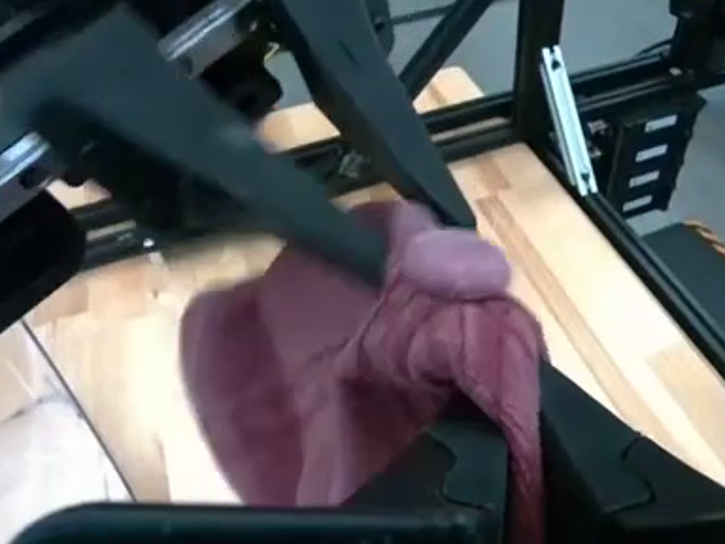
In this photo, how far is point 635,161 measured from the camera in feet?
2.461

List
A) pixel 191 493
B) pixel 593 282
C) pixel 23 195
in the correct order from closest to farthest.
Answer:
pixel 23 195
pixel 191 493
pixel 593 282

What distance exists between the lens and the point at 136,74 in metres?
0.136

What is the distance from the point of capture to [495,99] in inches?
28.02

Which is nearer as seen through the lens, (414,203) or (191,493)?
(414,203)

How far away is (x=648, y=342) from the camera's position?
49.1 cm

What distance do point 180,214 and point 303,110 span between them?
640 mm

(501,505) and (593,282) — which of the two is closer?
(501,505)

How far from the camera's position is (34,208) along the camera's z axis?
16.8 cm

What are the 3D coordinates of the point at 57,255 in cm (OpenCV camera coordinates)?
(-8.0, -0.4, 17.6)

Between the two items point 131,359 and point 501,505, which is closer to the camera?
point 501,505

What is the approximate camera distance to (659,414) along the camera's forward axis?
0.447 meters

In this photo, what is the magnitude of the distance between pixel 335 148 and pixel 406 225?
0.583m

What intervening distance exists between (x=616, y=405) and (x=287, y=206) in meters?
0.407

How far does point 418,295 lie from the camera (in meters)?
0.102

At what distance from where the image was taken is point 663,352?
48.4 cm

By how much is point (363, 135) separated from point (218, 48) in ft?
0.154

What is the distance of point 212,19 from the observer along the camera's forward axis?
0.156 m

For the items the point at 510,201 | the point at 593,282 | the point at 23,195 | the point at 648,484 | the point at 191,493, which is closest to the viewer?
the point at 648,484

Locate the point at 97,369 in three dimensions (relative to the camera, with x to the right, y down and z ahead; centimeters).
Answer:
(-22.1, 8.2, 55.4)

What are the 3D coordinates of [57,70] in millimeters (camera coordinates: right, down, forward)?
(-60, -40, 131)
